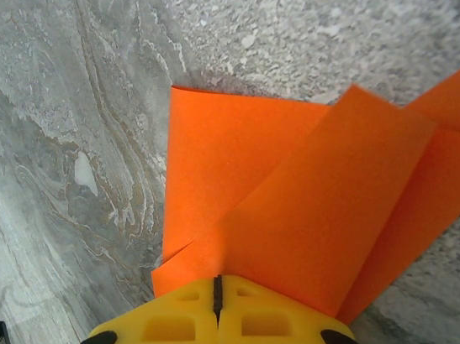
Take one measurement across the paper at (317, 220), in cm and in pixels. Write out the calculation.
Physical size ~ 4.4 cm
Opposite edges: (317, 105), (317, 309)
Size in the image = 309 - 105 = 204 px
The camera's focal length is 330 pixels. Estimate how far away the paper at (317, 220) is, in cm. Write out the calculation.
Distance from the camera = focal length * physical size / size in the image = 330 * 4.4 / 204 = 7.1 cm
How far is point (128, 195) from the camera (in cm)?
12.5
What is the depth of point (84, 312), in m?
0.181
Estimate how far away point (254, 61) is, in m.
0.076
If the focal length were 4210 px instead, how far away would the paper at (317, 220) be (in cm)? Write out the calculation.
Distance from the camera = focal length * physical size / size in the image = 4210 * 4.4 / 204 = 90.8 cm
